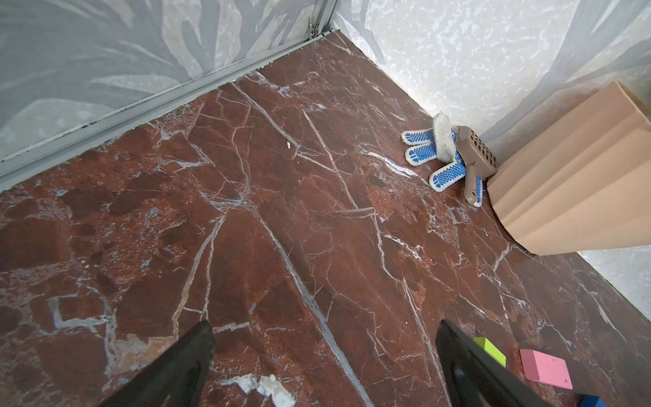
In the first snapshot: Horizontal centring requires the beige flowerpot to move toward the left.
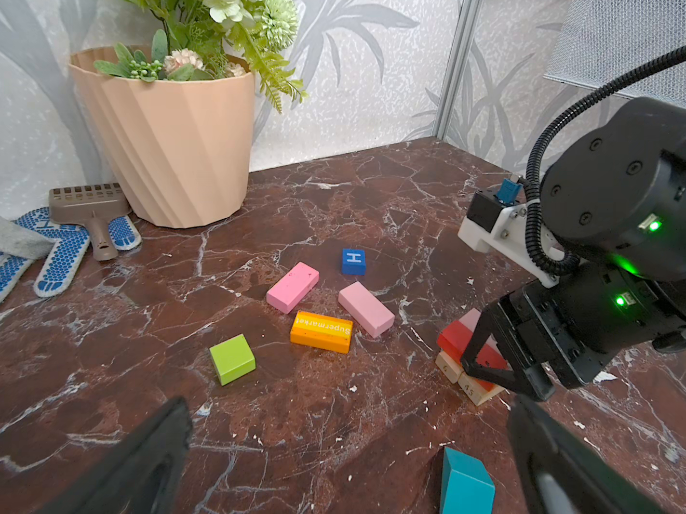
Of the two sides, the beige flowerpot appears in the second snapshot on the left.
